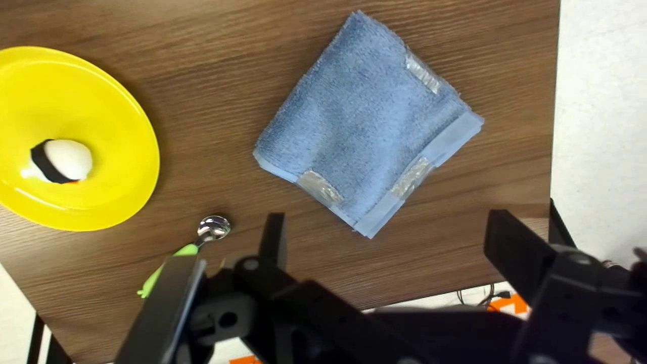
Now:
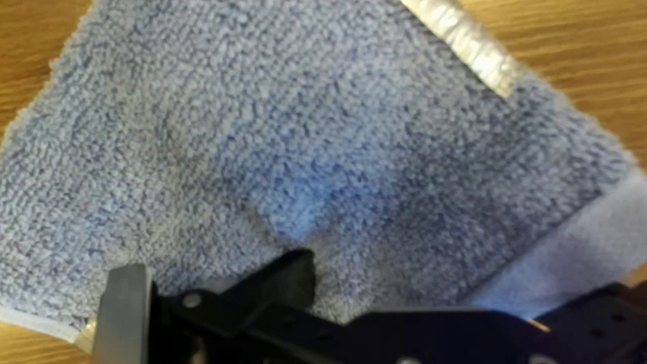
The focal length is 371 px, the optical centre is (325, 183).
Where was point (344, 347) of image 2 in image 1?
on the gripper
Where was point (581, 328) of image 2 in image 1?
on the gripper
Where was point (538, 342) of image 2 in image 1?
on the gripper
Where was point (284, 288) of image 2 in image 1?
on the gripper
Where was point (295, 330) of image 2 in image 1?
on the gripper
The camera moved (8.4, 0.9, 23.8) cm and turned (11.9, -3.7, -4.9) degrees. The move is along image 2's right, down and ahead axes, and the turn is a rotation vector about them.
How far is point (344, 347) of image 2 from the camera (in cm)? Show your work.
Match in image 1: it moves with the camera, so can't triangulate
Depth by eye ≈ 7.6 cm
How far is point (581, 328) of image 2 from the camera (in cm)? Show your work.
Match in image 1: it moves with the camera, so can't triangulate
Depth by eye ≈ 8.2 cm
